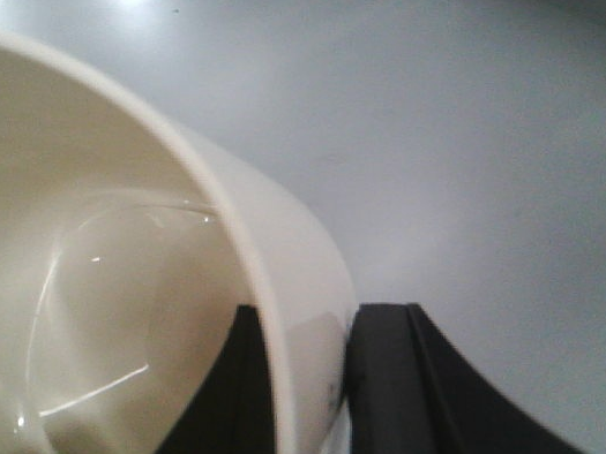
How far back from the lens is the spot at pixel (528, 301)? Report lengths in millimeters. 1172 millimeters
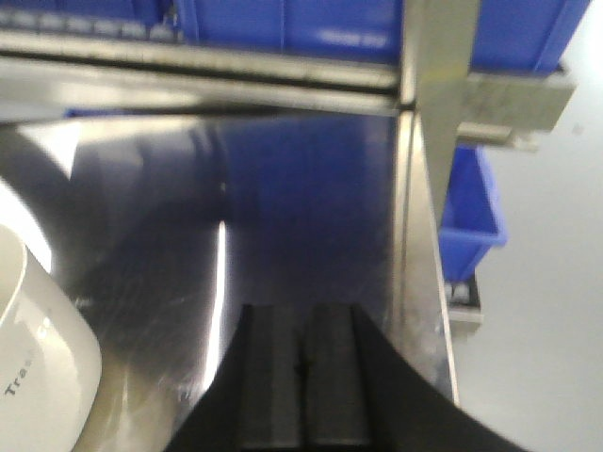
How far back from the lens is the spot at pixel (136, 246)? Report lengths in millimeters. 384 millimeters
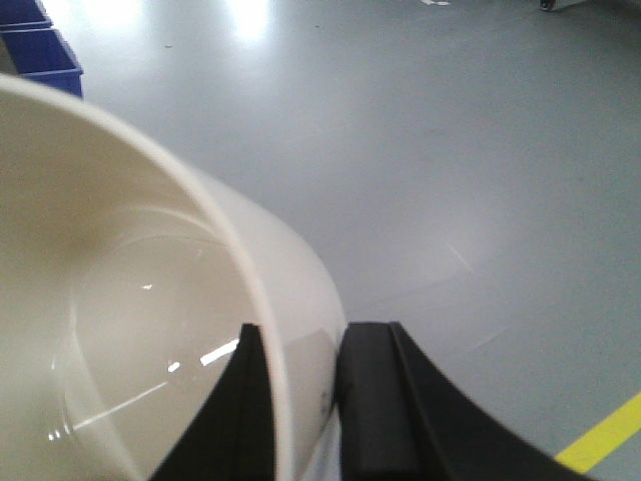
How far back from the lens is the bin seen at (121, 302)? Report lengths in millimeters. 176 millimeters
